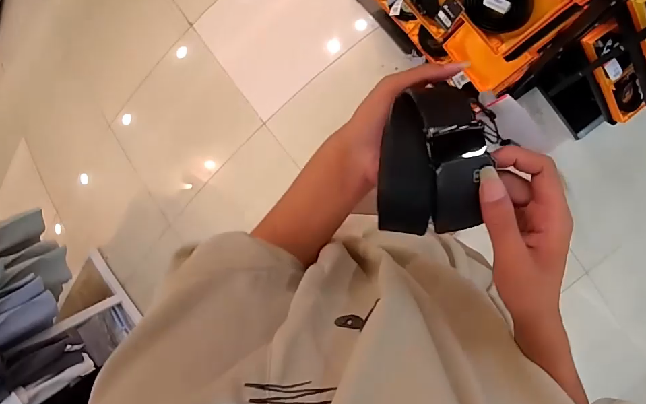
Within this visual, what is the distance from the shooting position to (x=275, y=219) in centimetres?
37.6

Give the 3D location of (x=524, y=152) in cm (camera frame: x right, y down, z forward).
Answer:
(12.7, -3.5, 24.6)

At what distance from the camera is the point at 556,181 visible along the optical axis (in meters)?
0.24

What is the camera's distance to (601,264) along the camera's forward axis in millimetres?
1256

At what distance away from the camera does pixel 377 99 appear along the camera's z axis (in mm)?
329

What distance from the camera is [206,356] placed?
9.03 inches

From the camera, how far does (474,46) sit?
0.83m

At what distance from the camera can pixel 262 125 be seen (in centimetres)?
155.2

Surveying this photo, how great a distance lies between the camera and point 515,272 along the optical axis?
0.25 meters

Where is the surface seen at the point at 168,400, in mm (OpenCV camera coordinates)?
(-88, 99, 193)

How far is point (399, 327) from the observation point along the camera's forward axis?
0.28 m
